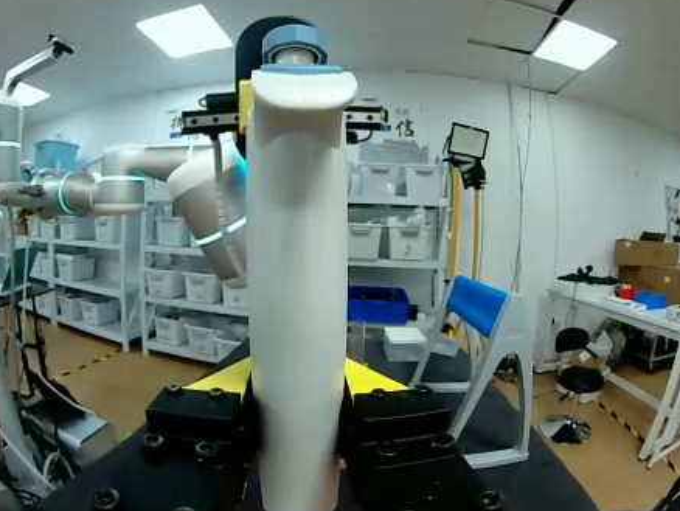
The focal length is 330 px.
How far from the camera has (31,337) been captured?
79.20 inches

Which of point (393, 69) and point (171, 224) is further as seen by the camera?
point (393, 69)

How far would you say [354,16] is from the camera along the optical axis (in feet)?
6.06

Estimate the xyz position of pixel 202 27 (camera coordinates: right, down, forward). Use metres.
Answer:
(-0.954, -1.670, 1.808)

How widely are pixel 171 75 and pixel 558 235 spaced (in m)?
4.03

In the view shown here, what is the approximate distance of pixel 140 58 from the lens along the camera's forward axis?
2.12 metres

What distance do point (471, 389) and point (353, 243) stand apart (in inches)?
69.27

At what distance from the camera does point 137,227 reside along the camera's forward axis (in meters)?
2.59

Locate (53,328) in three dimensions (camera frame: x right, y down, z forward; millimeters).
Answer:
(-2953, 823, 2390)

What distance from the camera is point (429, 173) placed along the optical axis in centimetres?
213.7

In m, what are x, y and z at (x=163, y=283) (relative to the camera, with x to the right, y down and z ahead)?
(-1.373, 0.232, 2.303)

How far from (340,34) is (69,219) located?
9.990ft

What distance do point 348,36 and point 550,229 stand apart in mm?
2422

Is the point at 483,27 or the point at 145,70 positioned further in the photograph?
the point at 145,70

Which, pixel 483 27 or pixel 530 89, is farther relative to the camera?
pixel 530 89

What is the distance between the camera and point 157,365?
2.22m

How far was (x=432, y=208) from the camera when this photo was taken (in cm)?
246.1

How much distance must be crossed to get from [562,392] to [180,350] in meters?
3.05

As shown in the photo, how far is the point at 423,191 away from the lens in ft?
7.12

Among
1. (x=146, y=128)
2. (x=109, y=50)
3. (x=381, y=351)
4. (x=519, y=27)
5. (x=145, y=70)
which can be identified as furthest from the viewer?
(x=146, y=128)

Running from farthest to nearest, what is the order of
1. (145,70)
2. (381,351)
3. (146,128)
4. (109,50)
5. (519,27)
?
(146,128), (145,70), (109,50), (519,27), (381,351)

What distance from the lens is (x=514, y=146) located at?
2.60 meters

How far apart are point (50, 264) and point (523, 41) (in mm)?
4843
